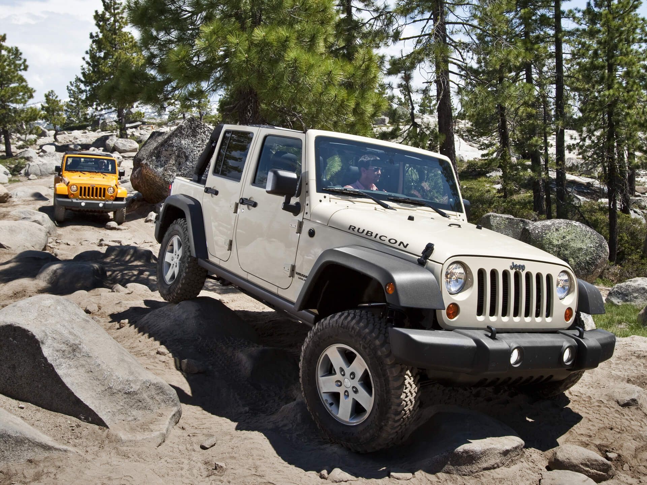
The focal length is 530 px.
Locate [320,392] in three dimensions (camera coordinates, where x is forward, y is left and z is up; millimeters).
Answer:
(3590, 17, -1014)

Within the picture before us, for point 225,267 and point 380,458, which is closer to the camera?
point 380,458

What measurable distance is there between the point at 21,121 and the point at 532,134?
106ft

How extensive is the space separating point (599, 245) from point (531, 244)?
1.49 meters

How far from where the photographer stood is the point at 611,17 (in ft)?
58.3

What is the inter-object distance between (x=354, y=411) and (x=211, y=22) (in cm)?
716

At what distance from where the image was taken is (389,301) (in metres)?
3.08

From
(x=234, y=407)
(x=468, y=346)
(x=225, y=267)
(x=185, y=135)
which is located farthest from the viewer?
(x=185, y=135)

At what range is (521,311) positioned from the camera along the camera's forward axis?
3412 mm

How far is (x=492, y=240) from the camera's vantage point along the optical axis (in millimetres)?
3736

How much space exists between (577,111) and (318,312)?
19953mm

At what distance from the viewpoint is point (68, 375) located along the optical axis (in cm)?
357

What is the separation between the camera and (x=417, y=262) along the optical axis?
3277mm

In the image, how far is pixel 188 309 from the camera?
5.62 metres

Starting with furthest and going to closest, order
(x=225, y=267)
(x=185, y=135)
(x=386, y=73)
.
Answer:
(x=185, y=135)
(x=386, y=73)
(x=225, y=267)

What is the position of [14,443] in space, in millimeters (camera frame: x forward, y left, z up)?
(2979, 1729, -1126)

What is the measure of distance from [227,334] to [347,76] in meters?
6.01

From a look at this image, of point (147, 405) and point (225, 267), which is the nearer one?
point (147, 405)

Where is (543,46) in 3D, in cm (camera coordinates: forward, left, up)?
(1931, -797, 712)

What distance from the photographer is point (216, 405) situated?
4.40m

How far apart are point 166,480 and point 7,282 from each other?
5.63 metres

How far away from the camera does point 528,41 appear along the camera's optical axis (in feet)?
60.3

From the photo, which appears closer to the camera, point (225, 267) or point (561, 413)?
point (561, 413)
